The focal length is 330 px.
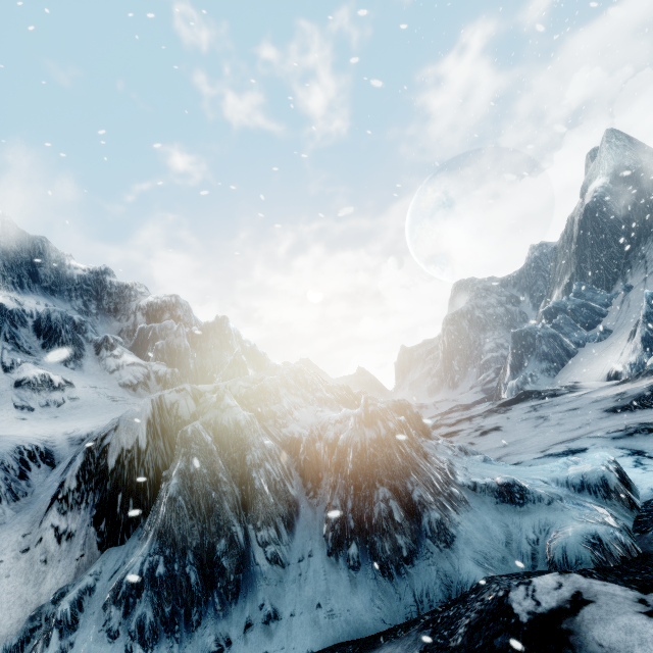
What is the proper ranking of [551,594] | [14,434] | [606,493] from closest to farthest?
[551,594]
[606,493]
[14,434]

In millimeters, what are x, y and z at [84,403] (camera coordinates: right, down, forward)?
(-11324, 3600, 15258)

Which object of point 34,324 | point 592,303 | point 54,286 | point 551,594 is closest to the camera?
point 551,594

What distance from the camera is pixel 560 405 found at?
21094 mm

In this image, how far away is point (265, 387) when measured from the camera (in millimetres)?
9438

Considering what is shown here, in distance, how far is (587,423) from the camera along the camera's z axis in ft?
45.1

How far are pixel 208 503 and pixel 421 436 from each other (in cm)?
693

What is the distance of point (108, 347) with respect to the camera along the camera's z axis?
71.1ft

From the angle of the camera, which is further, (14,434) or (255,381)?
(14,434)

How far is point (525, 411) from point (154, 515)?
23.3m

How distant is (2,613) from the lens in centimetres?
522

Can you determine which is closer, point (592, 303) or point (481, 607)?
point (481, 607)

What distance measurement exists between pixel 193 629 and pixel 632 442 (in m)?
12.1

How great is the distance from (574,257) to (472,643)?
57.9 m

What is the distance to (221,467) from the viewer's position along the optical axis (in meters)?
6.72

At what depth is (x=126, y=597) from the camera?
514cm

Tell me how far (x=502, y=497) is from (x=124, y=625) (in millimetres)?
6537

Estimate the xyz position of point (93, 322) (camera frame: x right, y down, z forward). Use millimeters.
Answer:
(-19458, -298, 27250)

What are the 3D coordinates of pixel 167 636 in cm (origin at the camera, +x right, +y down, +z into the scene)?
(-232, 453, 478)

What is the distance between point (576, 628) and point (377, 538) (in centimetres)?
341

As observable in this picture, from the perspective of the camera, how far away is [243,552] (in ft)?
18.8

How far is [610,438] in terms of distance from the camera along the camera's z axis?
10297mm

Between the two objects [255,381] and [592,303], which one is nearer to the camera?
[255,381]
